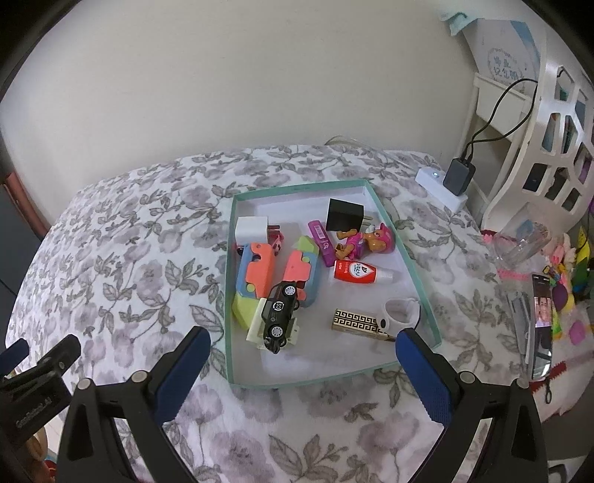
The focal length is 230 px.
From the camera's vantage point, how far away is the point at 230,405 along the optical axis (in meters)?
0.204

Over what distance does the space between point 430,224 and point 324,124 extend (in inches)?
13.84

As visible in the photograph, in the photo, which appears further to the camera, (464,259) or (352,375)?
(464,259)

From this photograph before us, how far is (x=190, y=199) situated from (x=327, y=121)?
371 mm

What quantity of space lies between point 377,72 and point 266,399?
0.638 meters

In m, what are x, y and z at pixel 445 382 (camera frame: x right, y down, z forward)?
(0.051, 0.043, 0.061)

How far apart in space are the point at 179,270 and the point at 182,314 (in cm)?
7.6

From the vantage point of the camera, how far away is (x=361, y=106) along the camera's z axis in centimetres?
44.4

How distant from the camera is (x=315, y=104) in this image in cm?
45.0

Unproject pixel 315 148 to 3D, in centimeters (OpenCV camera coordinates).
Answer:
(3.4, -27.2, 50.1)

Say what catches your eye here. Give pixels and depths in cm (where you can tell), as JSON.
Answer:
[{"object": "white charger", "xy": [251, 229], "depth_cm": 28.6}, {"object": "white shelf", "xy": [557, 110]}, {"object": "clear cup", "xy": [521, 237]}, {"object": "black charger", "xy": [345, 214], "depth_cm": 30.9}, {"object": "gold patterned bar", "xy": [358, 321], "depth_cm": 24.1}, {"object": "black toy car", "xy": [279, 312], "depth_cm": 20.8}]

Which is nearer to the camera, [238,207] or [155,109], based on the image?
[238,207]

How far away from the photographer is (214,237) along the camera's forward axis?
1.139 ft

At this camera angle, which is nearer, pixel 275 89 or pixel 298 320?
pixel 298 320

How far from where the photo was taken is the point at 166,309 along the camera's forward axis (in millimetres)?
274

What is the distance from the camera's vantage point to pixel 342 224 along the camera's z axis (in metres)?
0.322

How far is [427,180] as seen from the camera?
1.292 feet

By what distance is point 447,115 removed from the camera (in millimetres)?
415
